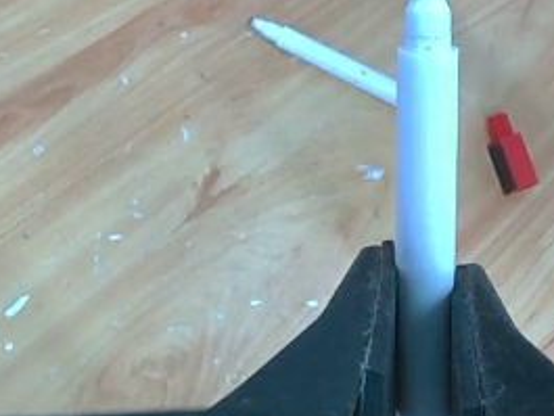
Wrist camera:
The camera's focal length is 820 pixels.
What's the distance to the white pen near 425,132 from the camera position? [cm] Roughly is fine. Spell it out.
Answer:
Twelve centimetres.
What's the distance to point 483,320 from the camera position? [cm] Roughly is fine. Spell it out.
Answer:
Eleven centimetres.
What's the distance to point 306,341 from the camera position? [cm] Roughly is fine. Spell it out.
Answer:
Ten centimetres.
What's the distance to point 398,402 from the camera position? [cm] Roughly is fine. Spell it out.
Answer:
Thirteen centimetres.
